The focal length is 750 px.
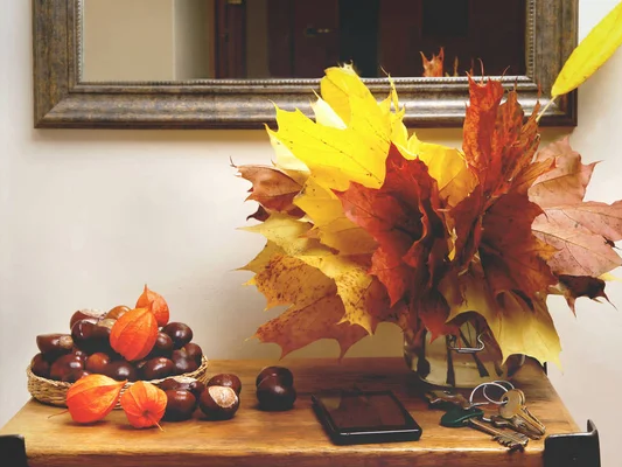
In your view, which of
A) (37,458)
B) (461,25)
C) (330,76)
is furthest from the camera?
(461,25)

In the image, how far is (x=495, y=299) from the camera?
35.5 inches

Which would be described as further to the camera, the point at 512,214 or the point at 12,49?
the point at 12,49

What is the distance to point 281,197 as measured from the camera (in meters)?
1.01

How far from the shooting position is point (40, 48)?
4.02ft

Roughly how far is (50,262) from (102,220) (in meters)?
0.11

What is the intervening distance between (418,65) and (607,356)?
1.89 ft

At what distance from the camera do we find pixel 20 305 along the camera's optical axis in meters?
1.27

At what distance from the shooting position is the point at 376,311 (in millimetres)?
893

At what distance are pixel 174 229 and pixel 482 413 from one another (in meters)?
0.61

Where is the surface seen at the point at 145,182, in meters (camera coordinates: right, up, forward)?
(-0.28, 0.09, 1.27)

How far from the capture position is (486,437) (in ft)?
2.85

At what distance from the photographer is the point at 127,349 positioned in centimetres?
97

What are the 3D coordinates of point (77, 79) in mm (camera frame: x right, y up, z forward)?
(-380, 250, 1227)

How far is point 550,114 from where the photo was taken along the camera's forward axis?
3.97 ft

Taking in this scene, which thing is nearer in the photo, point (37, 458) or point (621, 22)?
point (37, 458)

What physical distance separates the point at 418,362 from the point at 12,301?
69 cm

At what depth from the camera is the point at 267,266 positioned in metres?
0.96

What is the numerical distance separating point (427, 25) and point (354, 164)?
0.42 m

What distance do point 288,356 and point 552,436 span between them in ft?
1.74

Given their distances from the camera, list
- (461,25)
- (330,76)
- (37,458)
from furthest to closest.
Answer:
1. (461,25)
2. (330,76)
3. (37,458)

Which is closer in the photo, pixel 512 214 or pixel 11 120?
pixel 512 214

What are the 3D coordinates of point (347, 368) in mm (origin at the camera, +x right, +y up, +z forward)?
(56, -208, 1163)
